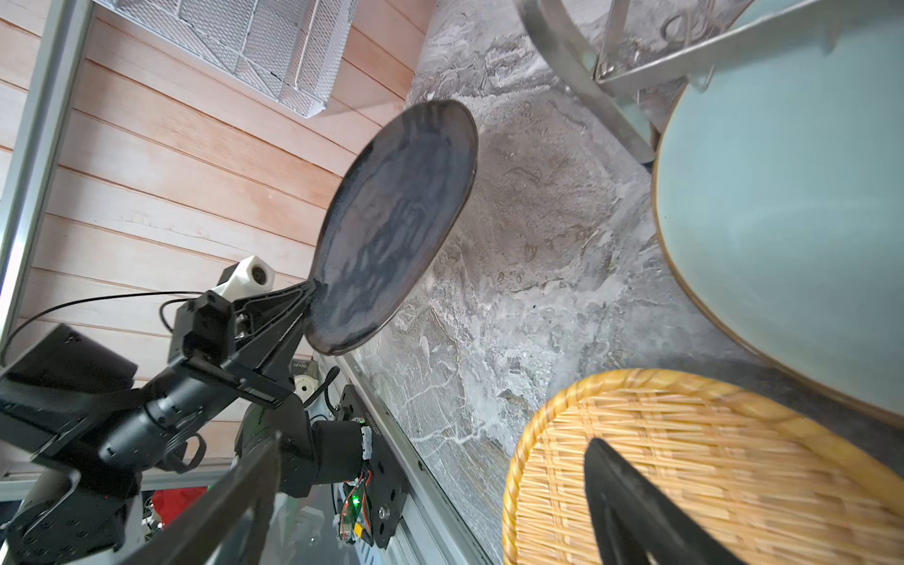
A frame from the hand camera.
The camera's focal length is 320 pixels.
Q: Would the gripper still be short of the yellow woven plate at (786,493) after advancing 2 centimetres in the direction it points? (Y/N)
A: N
Q: what's the side-to-side gap from the fingers to the yellow woven plate at (786,493)
(Unit: cm)
A: Right by 13.3 centimetres
